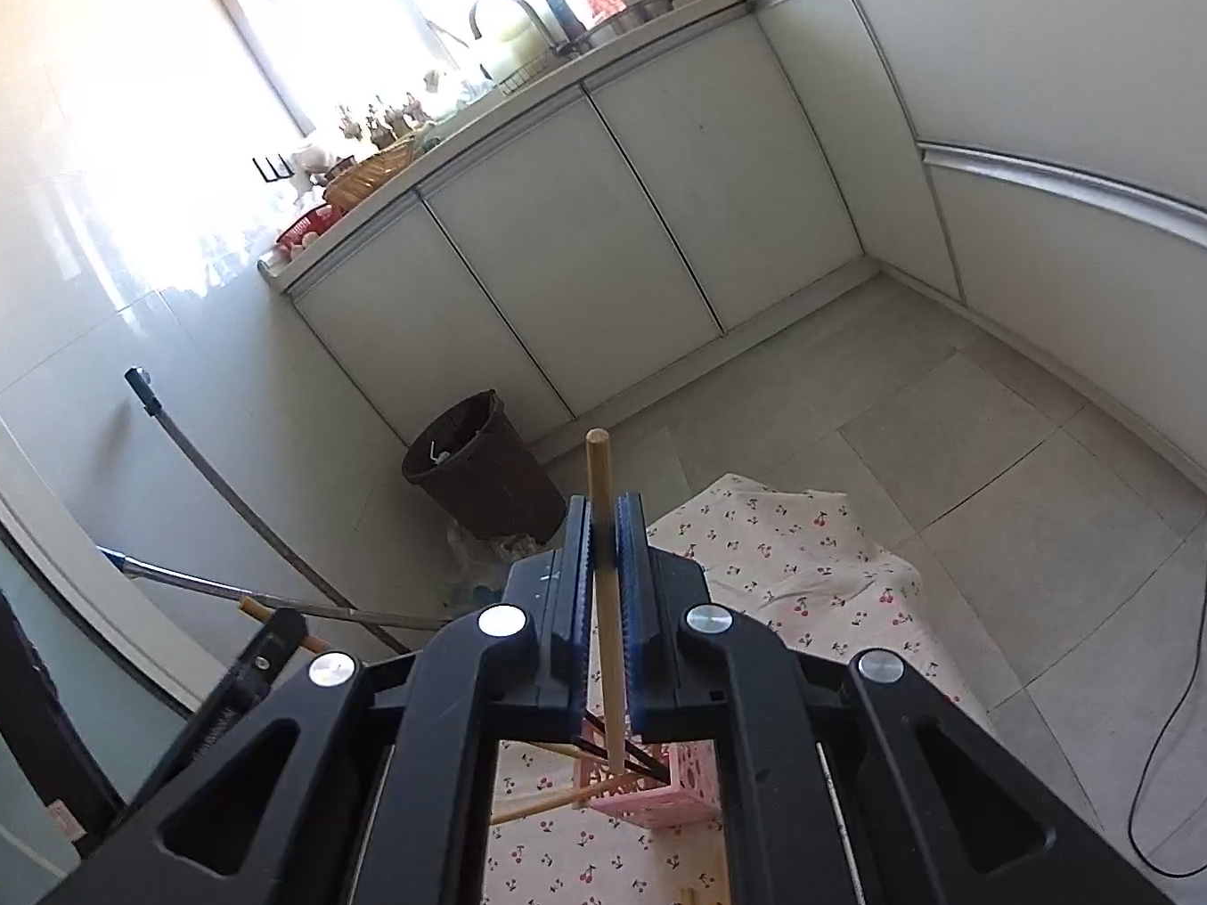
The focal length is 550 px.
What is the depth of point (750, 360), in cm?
130.5
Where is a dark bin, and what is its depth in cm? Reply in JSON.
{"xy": [489, 480], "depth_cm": 105.3}
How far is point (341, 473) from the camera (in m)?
1.032
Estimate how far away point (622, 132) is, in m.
1.054
